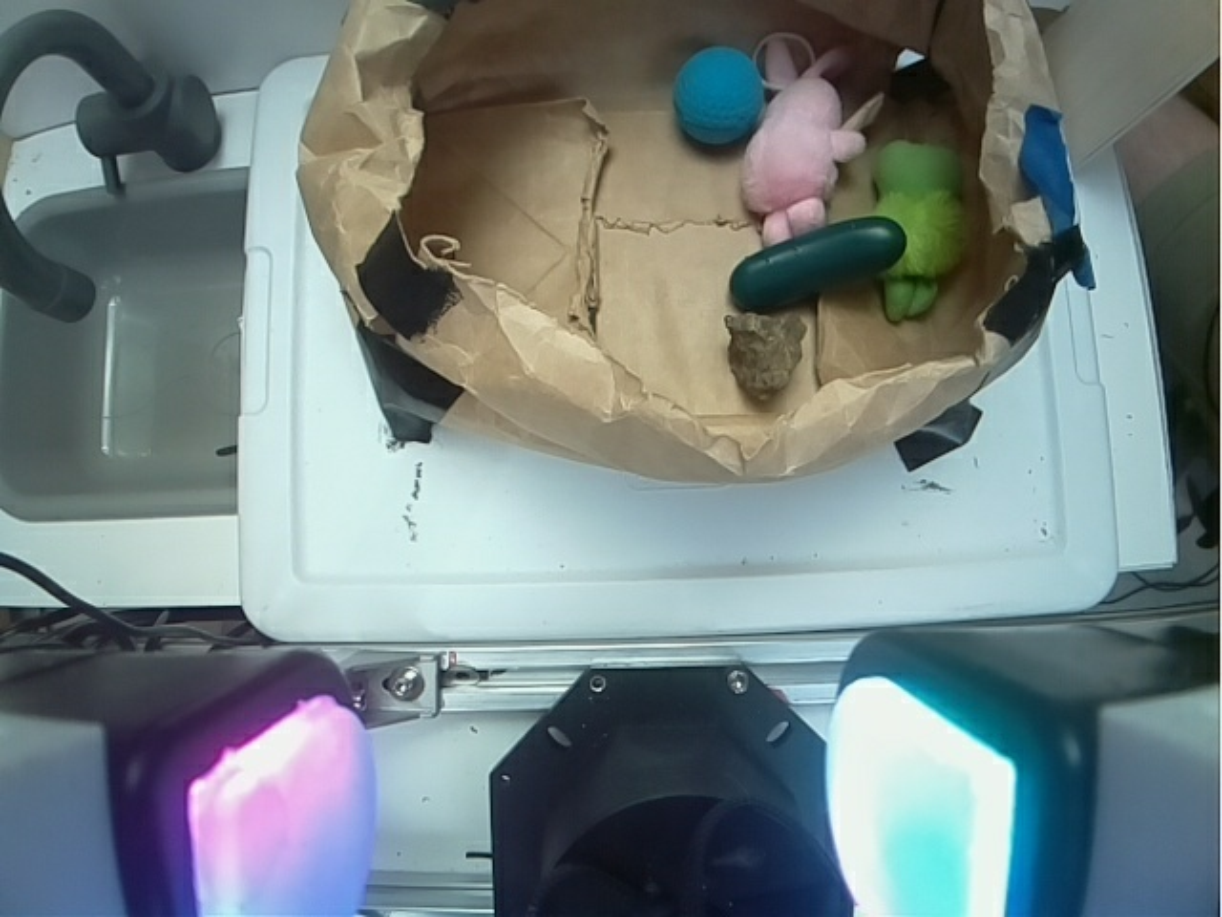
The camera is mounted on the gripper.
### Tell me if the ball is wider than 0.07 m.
no

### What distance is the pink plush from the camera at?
About 0.259 m.

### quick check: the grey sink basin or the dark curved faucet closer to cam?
The dark curved faucet is nearer.

